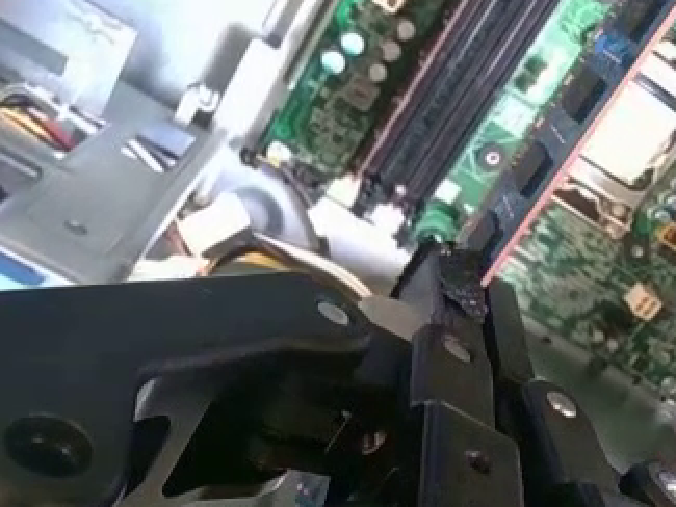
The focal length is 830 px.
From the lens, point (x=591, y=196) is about 33.1 centimeters away.
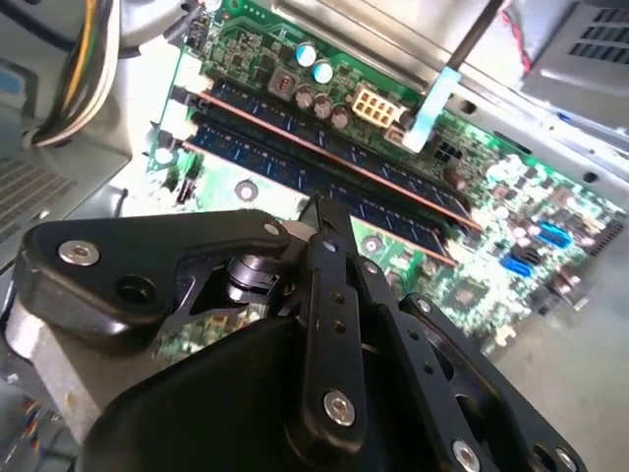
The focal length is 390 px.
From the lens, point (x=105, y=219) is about 8.0 centimeters away.
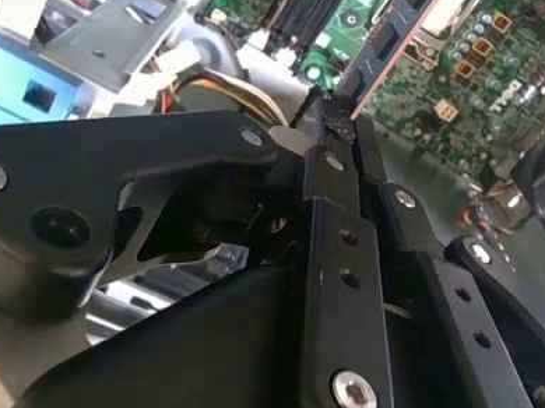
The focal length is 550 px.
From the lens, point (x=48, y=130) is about 8.5 centimeters away.
